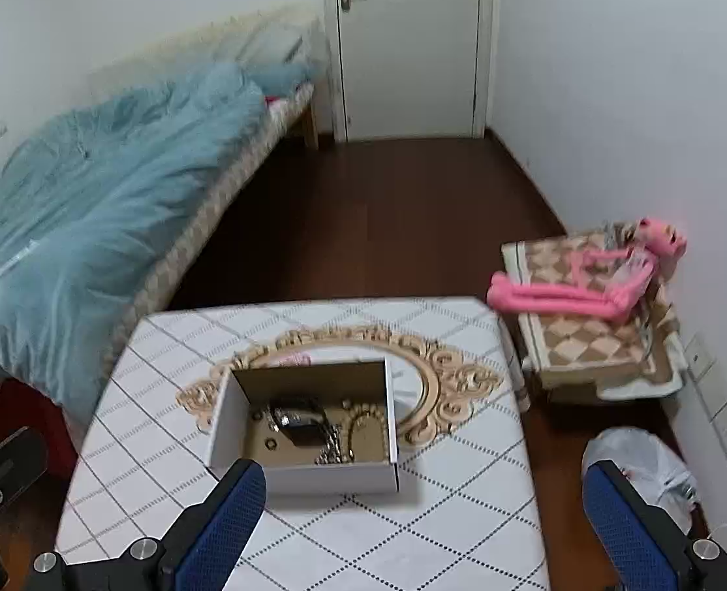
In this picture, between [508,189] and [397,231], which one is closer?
[397,231]

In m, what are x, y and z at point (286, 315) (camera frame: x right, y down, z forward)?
(-0.112, 0.028, 0.580)

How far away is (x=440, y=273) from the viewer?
4.406 feet

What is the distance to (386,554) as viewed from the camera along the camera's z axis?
0.316 meters

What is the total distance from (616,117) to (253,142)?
111.9 cm

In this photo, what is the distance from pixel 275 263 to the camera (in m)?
1.478

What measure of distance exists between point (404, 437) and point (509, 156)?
1.947m

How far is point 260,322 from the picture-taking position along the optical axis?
576 millimetres

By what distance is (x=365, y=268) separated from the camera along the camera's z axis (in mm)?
1402

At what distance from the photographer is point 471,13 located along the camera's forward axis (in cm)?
183.9

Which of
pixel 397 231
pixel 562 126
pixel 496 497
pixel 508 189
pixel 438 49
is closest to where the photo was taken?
pixel 496 497

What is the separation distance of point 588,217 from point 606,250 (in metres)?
0.287

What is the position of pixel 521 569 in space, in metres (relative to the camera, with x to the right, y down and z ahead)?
(0.138, 0.247, 0.284)

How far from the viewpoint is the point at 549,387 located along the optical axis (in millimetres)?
734

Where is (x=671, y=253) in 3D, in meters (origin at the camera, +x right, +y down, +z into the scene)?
(0.658, -0.116, 0.686)

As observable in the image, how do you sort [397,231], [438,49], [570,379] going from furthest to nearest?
[438,49] → [397,231] → [570,379]

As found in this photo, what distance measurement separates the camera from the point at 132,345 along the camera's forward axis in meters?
0.574

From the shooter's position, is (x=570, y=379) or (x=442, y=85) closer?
(x=570, y=379)

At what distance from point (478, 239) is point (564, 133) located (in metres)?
0.535

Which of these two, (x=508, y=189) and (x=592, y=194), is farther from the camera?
(x=508, y=189)

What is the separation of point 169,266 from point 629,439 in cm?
102.5

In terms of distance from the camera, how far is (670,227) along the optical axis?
2.244ft

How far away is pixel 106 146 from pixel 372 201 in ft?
4.142
